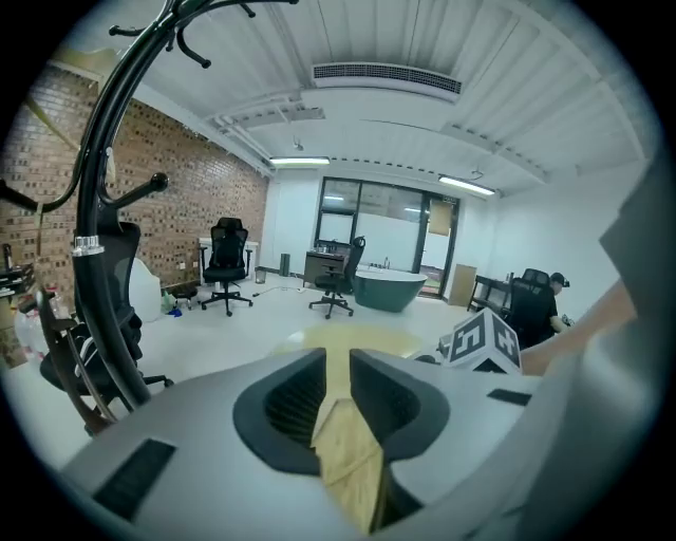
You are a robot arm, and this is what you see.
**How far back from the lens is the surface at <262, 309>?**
The depth is 304.3 centimetres.

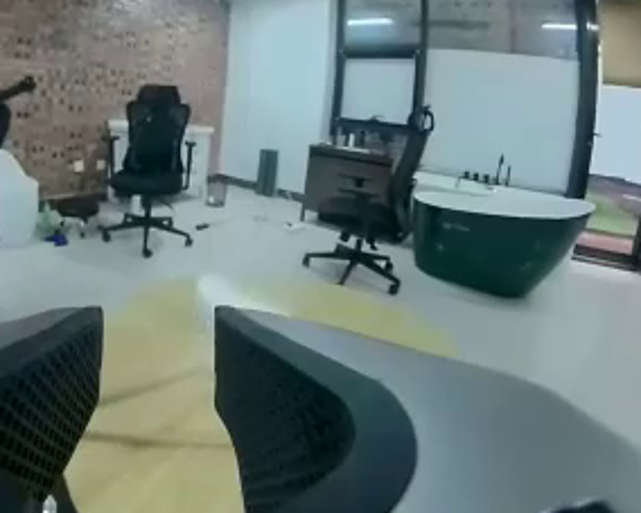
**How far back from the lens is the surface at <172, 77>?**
The depth is 459.6 centimetres.

